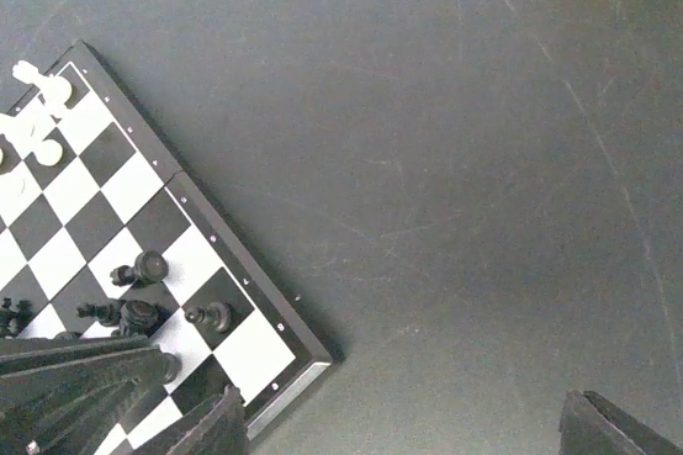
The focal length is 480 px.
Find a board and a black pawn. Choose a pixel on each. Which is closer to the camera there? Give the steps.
Board: pixel (118, 199), depth ≈ 27.8 cm
Black pawn: pixel (215, 316), depth ≈ 23.8 cm
Comparison: 23.8 < 27.8
Closer: black pawn
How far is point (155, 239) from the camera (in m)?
0.265
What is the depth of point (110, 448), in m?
0.245
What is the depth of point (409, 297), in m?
0.237
